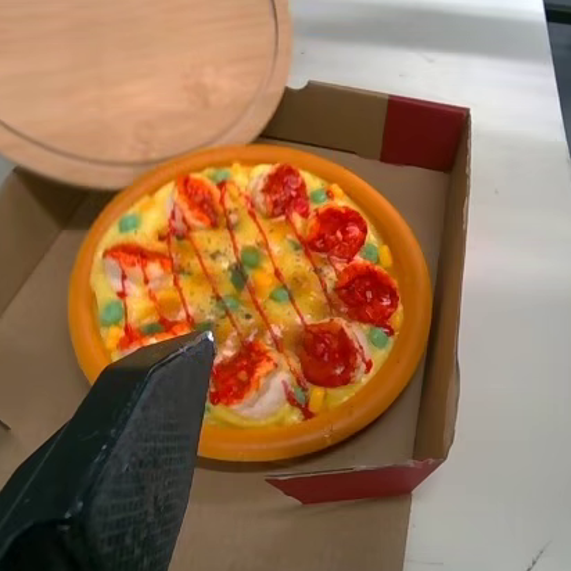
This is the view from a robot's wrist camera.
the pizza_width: 135 millimeters
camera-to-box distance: 200 millimeters
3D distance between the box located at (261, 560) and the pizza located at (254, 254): 136 millimeters
